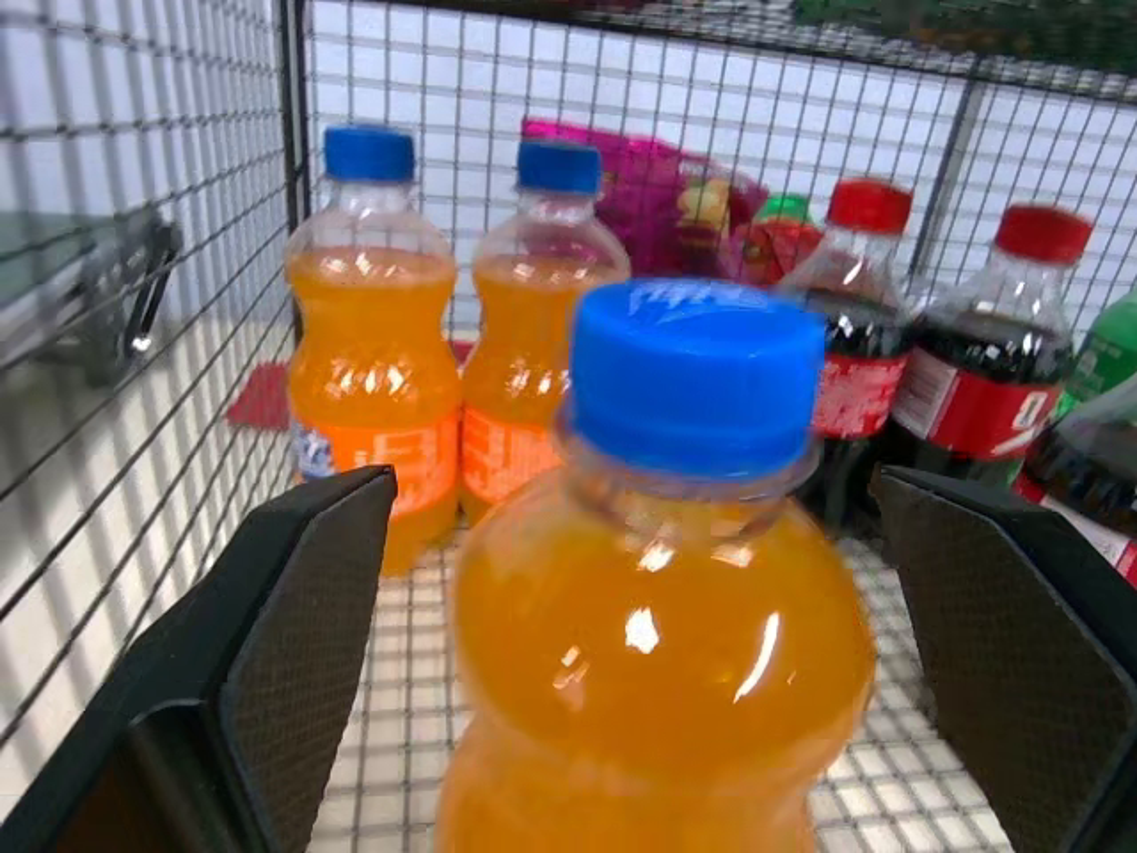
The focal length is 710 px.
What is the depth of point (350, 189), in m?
0.237
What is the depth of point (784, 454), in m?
0.076
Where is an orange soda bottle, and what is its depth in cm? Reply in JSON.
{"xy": [535, 265], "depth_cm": 25.0}
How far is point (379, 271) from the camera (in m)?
0.239
